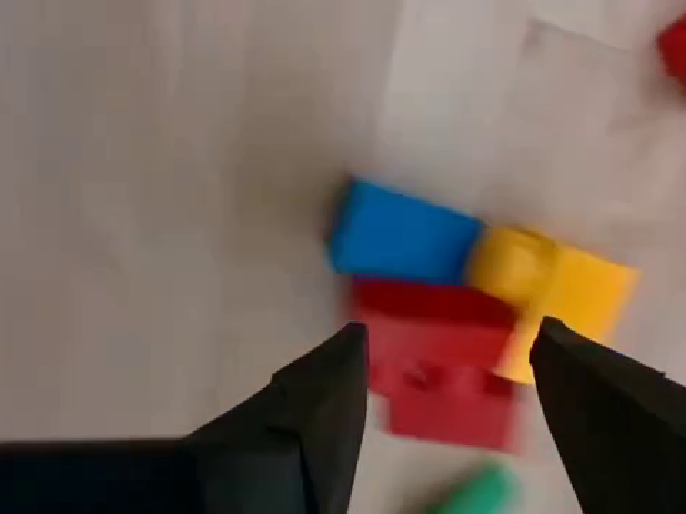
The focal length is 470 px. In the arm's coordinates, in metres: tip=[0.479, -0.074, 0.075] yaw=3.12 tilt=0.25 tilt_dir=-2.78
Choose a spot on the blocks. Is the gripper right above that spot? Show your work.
Blocks: at (468, 306)
Spot straight below the gripper: (395, 267)
Offset right in the image ≈ 0.024 m
Offset up in the image ≈ -0.013 m
Image right, in the arm's axes = (cos(yaw), sin(yaw)) = (cos(3.12), sin(3.12)) = (-1.000, 0.022)
Image up, in the arm's axes = (-sin(yaw), cos(yaw)) = (-0.022, -1.000)
Move = offset right × image right + offset up × image up = 0.024 × (-1.000, 0.022) + (-0.013) × (-0.022, -1.000) = (-0.024, 0.014) m
Target = tip + move = (0.479, -0.074) + (-0.024, 0.014) = (0.455, -0.060) m
Length of the move = √((-0.024)² + 0.014²) = 0.028 m
Lined up (within 0.02 m)? 0.028 ≥ 0.02, so no
